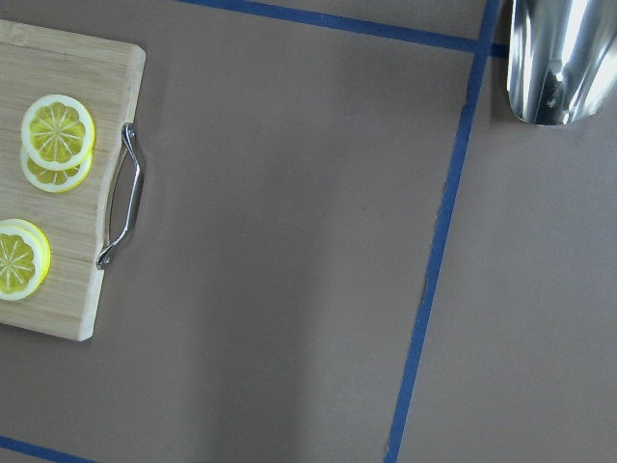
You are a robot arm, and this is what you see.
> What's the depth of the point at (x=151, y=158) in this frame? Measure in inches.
14.4 inches.
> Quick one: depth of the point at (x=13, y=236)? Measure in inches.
13.8 inches.
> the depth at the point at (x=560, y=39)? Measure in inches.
12.7 inches.
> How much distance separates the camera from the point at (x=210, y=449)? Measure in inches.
14.4 inches.
